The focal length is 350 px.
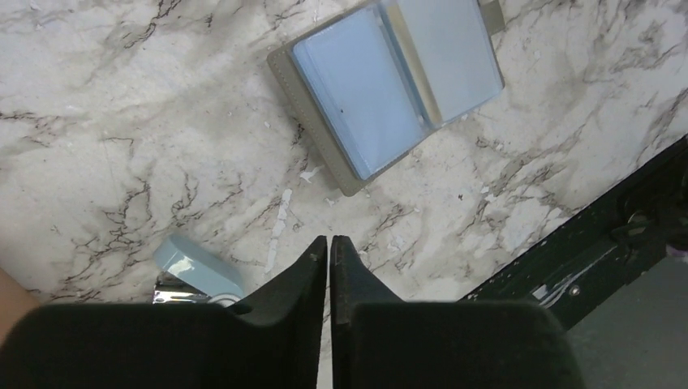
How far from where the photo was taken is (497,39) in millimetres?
270

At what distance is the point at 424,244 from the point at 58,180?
0.254 meters

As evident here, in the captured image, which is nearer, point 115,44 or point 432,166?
point 115,44

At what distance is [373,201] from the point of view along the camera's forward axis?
26.8 cm

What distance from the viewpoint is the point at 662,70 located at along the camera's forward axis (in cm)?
33.8

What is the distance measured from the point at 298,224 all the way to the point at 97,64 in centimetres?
15.1

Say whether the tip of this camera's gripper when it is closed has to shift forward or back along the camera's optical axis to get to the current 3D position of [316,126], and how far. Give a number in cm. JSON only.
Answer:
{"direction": "forward", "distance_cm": 7.5}

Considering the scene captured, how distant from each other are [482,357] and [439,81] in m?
0.237

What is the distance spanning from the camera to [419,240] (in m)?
0.291

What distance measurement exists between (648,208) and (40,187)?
0.525 metres

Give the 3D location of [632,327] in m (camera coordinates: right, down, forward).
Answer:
(0.347, 0.157, 0.423)

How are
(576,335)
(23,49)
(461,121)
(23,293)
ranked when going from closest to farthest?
(23,49), (23,293), (461,121), (576,335)

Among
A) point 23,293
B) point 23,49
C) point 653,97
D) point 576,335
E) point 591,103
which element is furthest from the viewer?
point 576,335

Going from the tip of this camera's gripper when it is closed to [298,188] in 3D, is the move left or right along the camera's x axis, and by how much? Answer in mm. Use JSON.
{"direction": "left", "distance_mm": 27}

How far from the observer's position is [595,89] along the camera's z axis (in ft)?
1.036

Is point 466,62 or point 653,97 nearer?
point 466,62

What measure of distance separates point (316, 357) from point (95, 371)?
0.198ft

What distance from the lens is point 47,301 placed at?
0.212m

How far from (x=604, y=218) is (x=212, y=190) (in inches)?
15.01

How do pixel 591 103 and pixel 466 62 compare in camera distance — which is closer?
pixel 466 62

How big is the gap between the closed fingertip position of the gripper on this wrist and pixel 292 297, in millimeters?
68

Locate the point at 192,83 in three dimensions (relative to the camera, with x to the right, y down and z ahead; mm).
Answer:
(-92, -69, 209)

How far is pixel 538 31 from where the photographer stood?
280 millimetres

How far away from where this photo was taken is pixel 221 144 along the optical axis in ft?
0.731

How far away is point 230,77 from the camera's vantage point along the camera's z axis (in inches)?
8.46

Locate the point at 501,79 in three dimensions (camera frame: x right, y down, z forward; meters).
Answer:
(0.115, -0.089, 0.260)

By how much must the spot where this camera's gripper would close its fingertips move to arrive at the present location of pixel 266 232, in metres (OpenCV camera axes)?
(-0.049, 0.005, 0.097)
